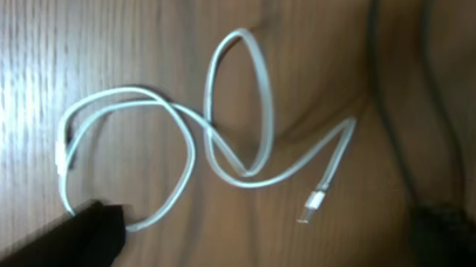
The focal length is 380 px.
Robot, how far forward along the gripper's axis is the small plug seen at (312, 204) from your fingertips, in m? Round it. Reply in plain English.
To be level with the small plug seen at (312, 204), the gripper must still advance 0.16 m.
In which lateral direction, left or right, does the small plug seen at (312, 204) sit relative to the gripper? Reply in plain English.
Horizontally, the small plug seen at (312, 204) is offset from the gripper to the right.
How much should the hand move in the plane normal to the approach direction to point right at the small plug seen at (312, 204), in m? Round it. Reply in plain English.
The in-plane displacement from the gripper axis to the small plug seen at (312, 204) amounts to 0.03 m right and 0.15 m down.
